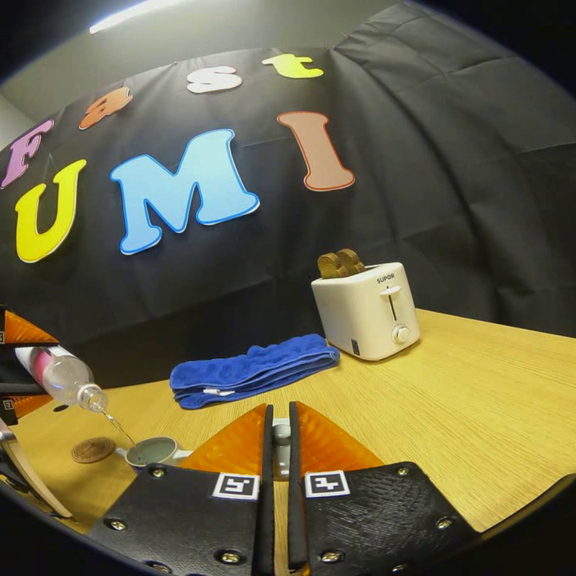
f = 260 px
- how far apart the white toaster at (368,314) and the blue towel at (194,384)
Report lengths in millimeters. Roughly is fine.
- 338mm
